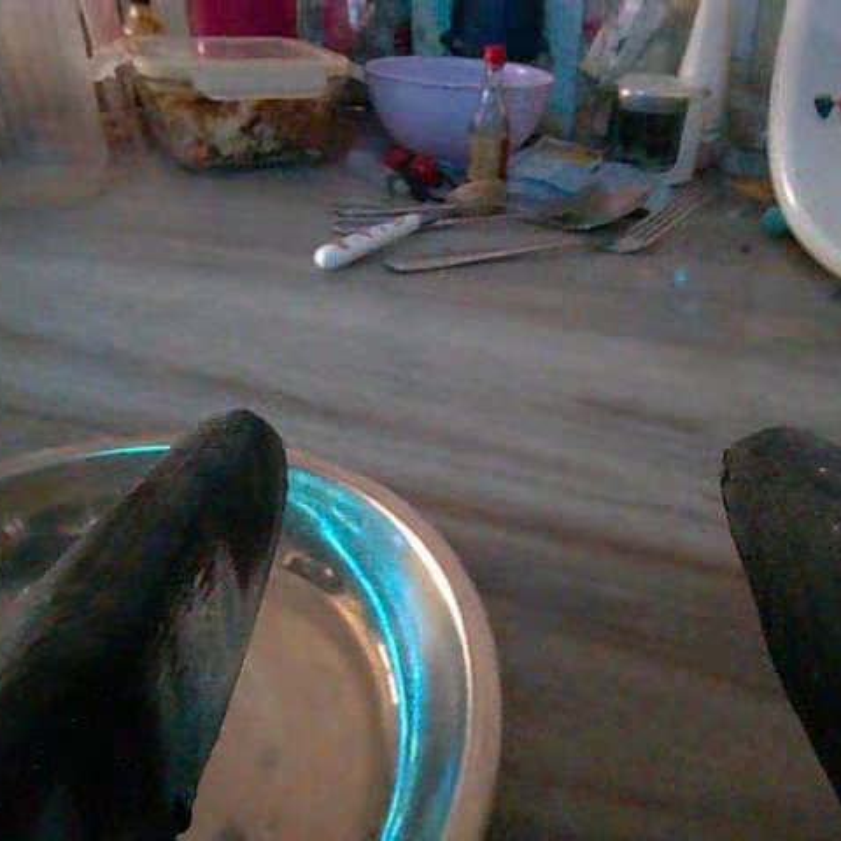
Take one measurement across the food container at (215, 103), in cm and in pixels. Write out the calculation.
Physical size ≈ 12.5 cm
Edge pixels: (142, 103), (339, 103)
Apparent size = 339 − 142 = 197 px
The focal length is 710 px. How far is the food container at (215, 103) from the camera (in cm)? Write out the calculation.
Depth = focal length × physical size / apparent size = 710 × 12.5 / 197 = 45.1 cm
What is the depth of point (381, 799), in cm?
13.0
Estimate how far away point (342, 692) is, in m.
0.15
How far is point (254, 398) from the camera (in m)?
0.24
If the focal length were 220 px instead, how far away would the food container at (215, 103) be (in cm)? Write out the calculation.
Depth = focal length × physical size / apparent size = 220 × 12.5 / 197 = 14.0 cm
